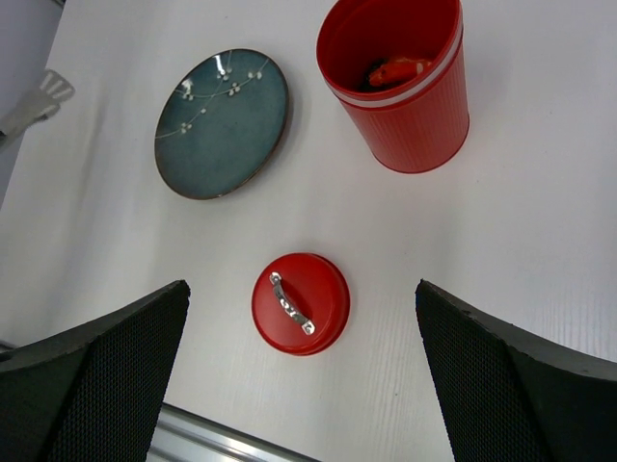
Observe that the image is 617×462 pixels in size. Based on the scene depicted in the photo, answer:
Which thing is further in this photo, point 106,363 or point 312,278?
point 312,278

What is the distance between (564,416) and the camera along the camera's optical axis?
2.52 inches

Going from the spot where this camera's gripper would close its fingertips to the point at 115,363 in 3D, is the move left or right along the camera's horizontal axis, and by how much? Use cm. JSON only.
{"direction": "left", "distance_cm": 4.4}

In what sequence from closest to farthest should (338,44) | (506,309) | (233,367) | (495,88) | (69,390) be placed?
(69,390) → (338,44) → (506,309) → (495,88) → (233,367)

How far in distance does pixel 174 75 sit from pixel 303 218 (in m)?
0.338

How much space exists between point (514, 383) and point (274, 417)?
36.6 cm

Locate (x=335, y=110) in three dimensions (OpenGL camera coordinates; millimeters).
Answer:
(32, 148, -449)

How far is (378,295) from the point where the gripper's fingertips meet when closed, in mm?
246

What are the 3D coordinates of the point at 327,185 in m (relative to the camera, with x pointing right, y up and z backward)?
(0.021, 0.056, -0.431)

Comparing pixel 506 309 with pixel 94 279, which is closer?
pixel 506 309

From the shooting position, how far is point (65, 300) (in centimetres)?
57.4

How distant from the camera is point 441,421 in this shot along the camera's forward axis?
1.093ft

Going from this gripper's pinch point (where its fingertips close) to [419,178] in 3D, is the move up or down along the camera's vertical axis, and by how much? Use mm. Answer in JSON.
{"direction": "up", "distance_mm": 78}

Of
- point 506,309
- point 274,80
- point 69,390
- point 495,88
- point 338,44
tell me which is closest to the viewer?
point 69,390

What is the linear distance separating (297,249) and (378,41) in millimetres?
225

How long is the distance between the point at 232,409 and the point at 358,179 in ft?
0.957

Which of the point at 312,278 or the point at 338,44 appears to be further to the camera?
the point at 312,278

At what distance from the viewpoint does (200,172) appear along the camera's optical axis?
501mm

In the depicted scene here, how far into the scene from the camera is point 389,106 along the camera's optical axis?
272 millimetres

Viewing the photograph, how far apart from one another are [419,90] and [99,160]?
54.7 centimetres

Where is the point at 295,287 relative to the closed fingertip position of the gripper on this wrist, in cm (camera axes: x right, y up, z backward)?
(-1.0, -3.5, -24.6)

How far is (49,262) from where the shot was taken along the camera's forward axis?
61.0 cm

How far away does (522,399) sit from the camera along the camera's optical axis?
7.6 cm

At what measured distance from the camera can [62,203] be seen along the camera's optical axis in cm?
63.0

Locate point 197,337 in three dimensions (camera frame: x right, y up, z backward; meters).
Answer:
(-0.136, -0.126, -0.459)

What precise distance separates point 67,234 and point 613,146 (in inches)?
28.30

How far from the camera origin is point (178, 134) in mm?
531
